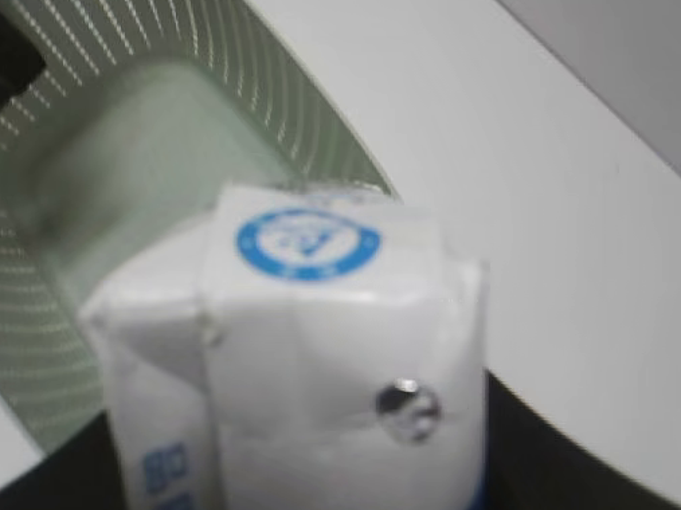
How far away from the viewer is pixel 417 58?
40.6 centimetres

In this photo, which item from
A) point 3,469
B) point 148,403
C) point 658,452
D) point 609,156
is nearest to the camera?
point 148,403

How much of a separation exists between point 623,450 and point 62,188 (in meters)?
0.345

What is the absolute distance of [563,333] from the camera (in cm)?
38.1

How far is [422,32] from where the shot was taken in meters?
0.410

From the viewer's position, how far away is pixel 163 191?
0.375m

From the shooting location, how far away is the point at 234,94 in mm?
384

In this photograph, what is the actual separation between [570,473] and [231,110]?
34.3 cm

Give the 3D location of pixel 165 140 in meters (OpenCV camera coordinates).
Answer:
(-0.102, -0.067, 0.381)

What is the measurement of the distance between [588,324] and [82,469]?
0.353 meters

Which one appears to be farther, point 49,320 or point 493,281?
point 493,281

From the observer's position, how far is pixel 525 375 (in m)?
0.375

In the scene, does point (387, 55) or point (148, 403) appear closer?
point (148, 403)

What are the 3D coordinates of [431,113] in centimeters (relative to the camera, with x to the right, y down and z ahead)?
(5.5, -8.6, 40.0)

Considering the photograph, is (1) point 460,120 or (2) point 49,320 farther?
(1) point 460,120

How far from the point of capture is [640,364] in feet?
1.250

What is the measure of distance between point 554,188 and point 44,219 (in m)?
0.295

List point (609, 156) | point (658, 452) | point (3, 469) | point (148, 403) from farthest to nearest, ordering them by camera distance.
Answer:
point (609, 156) > point (658, 452) > point (3, 469) > point (148, 403)

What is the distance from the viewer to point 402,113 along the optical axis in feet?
1.309

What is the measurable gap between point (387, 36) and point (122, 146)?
0.572 ft

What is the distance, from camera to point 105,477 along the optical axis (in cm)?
7.3

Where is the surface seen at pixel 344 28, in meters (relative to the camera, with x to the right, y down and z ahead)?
(0.002, -0.141, 0.406)

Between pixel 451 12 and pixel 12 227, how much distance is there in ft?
0.954
